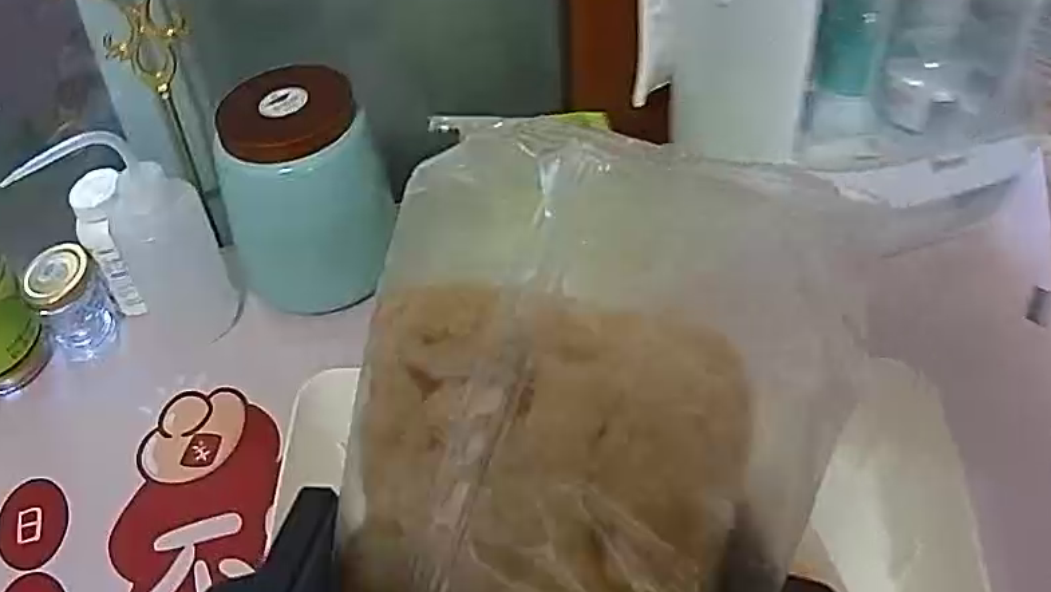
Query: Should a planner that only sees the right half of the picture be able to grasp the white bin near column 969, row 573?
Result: Yes.
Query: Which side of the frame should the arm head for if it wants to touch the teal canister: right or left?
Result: Left.
